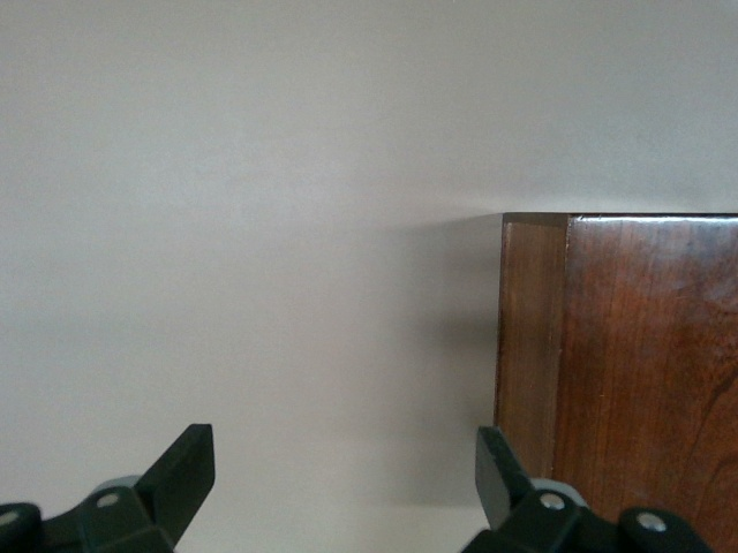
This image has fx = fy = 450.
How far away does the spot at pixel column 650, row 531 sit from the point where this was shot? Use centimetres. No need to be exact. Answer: 9 cm
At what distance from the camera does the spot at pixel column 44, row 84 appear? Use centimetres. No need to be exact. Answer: 56 cm
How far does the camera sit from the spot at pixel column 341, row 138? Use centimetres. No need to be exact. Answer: 56 cm
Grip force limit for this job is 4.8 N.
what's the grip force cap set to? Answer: The grip force limit is 4.8 N.
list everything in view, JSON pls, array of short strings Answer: ["brown wooden box-like piece", "plain pale grey surface", "left black gripper finger", "right black gripper finger"]
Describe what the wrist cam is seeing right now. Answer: A glossy brown wooden piece with a box-like shape stands at the right, cut off by the frame edge, against a plain pale grey background. Two black gripper fingers reach in from the bottom corners with nothing held between them. A soft shadow falls on the pale surface to the left of the wood.
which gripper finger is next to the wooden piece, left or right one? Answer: The right finger is next to the wooden piece, overlapping its lower part in the view.
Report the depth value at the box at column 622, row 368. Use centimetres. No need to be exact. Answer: 37 cm
